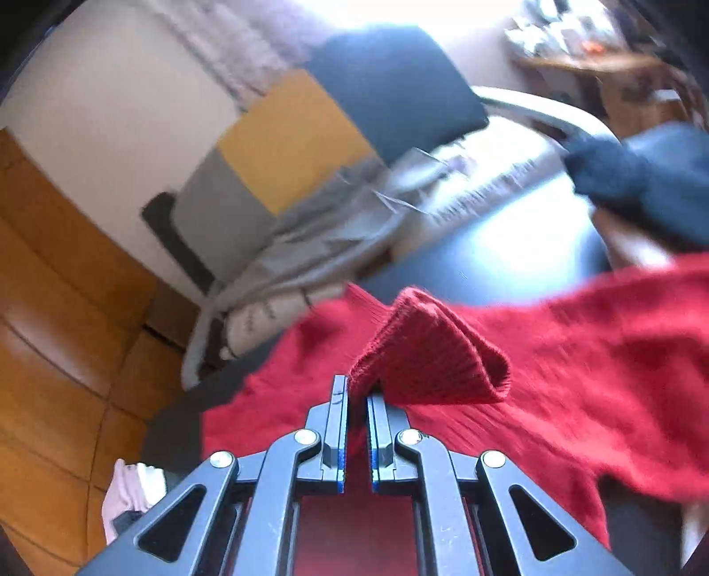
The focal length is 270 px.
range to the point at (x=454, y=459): 3in.
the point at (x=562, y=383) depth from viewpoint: 6in.
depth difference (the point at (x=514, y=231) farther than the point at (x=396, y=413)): 7in.
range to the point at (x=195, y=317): 54in.
